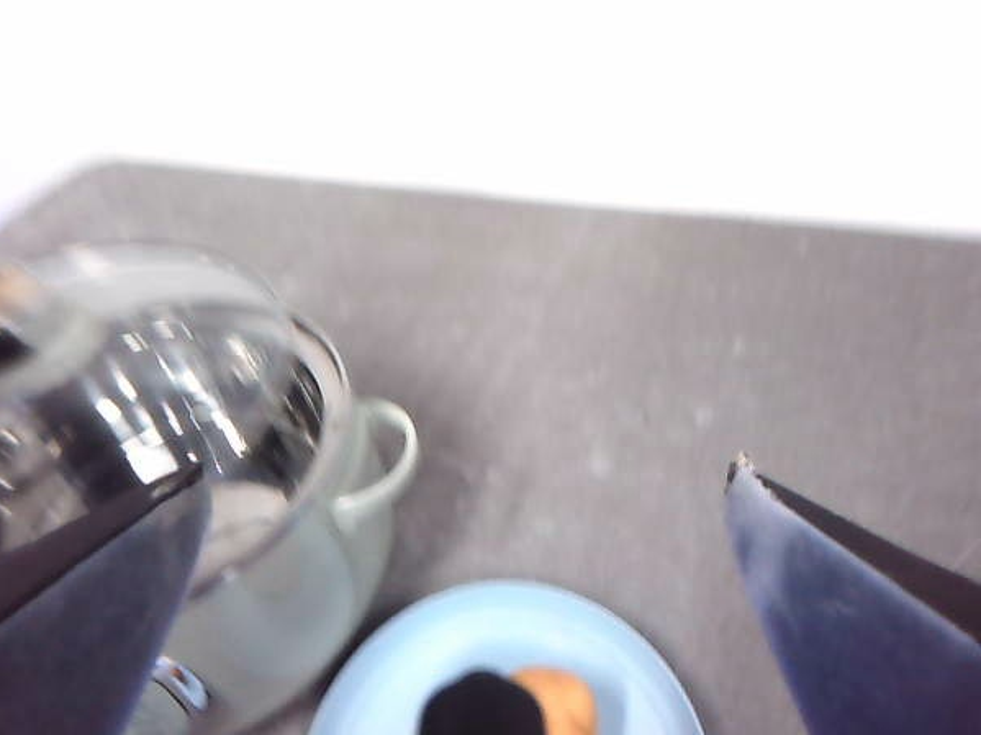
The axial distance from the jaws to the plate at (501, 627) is 22.3 cm.
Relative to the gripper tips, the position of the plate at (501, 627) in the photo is lower.
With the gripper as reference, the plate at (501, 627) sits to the right.
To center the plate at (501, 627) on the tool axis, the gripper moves 1.9 cm right and 23.7 cm down.
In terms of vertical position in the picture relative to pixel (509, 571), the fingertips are further up.
